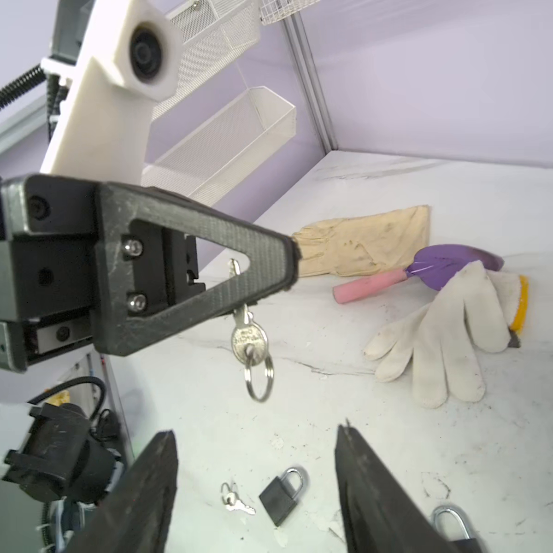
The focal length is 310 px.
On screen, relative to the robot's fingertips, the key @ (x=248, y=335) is higher.
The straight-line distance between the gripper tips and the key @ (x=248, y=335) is 3.7 centimeters.
